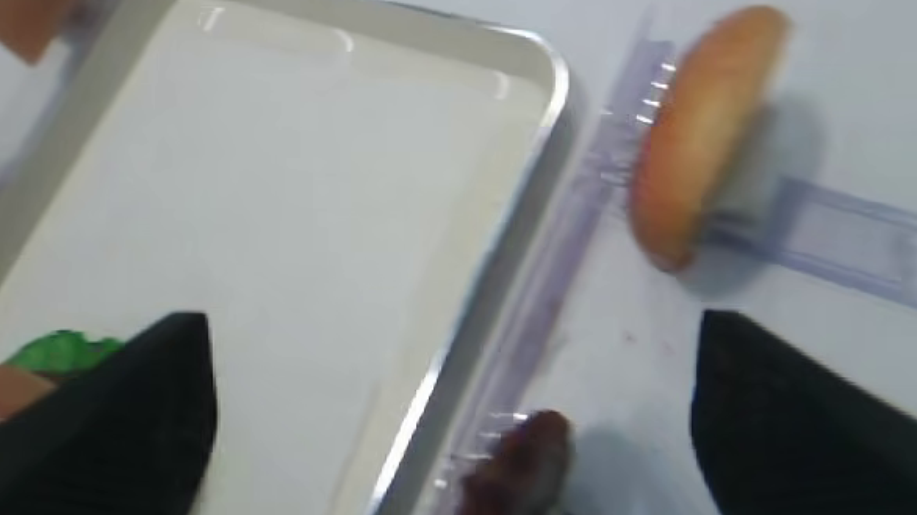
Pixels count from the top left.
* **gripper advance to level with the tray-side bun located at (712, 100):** 11.6 cm
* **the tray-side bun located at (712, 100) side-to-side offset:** 7.7 cm to the right
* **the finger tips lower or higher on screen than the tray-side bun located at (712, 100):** lower
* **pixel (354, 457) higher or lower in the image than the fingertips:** lower
